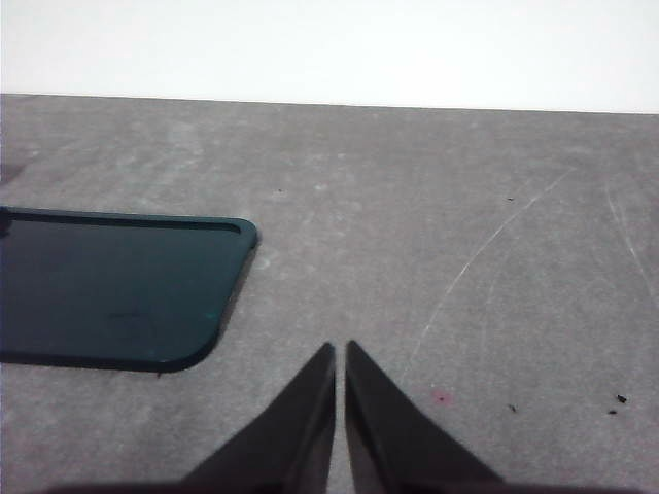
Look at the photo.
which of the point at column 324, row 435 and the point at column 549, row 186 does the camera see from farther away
point at column 549, row 186
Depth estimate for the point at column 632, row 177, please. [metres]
0.489
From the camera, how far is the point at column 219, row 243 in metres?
0.370
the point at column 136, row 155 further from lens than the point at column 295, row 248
Yes.
